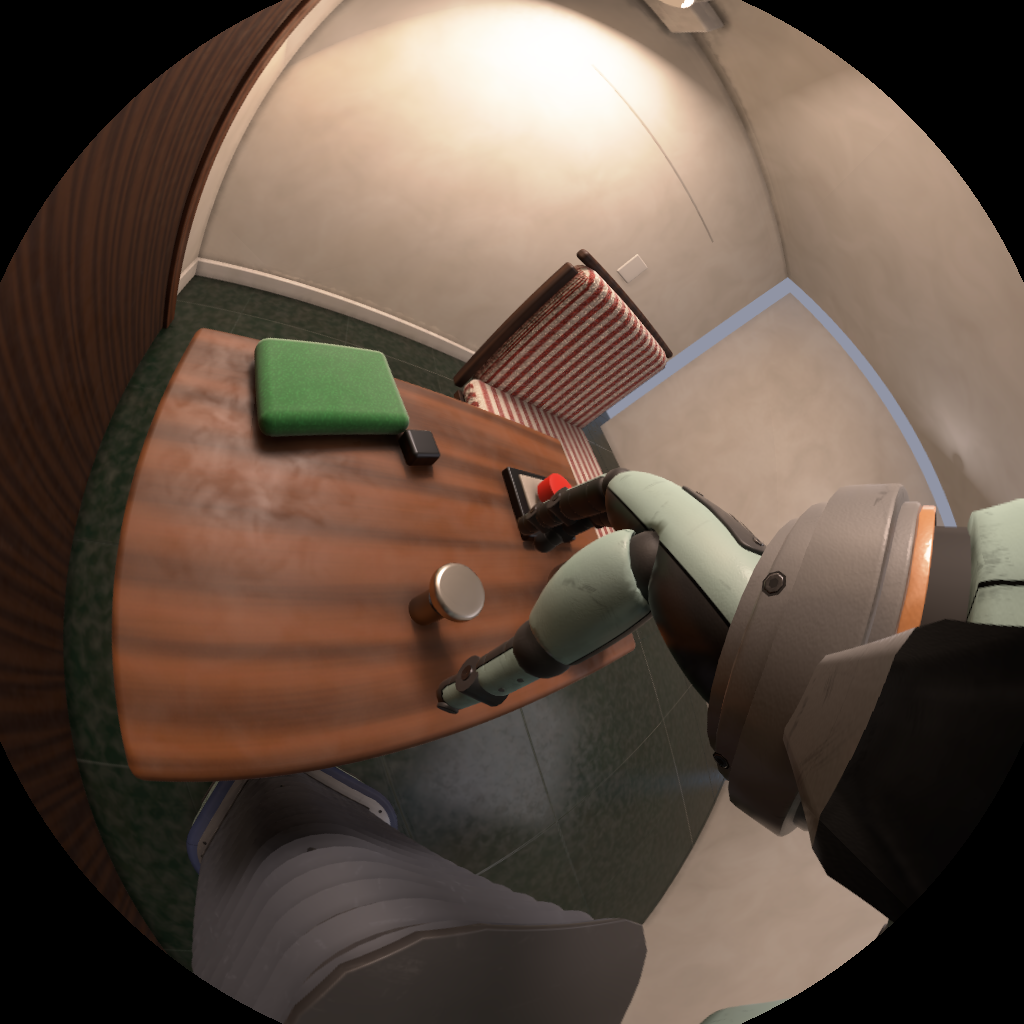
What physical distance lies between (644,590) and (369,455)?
29.6cm

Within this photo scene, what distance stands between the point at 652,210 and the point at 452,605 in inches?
92.70

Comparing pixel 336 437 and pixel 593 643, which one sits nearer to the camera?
pixel 593 643

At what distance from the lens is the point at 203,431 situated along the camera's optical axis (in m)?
0.188

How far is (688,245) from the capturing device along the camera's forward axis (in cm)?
157.4

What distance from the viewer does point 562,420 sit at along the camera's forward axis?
153.2cm

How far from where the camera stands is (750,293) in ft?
6.512

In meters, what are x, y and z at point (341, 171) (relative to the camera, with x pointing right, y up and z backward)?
(-0.774, 1.547, -0.824)

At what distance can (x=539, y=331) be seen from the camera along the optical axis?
102.8cm

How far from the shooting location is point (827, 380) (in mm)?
1861

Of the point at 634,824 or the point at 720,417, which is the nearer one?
the point at 634,824

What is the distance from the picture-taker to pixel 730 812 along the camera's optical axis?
1.548 m

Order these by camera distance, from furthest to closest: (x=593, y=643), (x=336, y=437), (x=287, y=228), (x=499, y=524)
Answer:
1. (x=287, y=228)
2. (x=499, y=524)
3. (x=336, y=437)
4. (x=593, y=643)

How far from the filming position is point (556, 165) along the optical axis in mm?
1051

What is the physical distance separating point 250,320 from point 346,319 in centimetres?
59.1

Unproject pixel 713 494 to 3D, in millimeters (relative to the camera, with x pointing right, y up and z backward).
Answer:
(1802, 157, -2655)

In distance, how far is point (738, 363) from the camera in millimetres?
2486

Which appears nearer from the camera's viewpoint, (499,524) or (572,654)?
(572,654)

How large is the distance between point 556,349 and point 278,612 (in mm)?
1184

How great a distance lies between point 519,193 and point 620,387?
1.182 m

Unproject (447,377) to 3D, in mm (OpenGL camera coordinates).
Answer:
(-400, 834, -1959)

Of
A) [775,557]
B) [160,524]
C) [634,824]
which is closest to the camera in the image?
[775,557]

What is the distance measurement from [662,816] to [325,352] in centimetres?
258.5
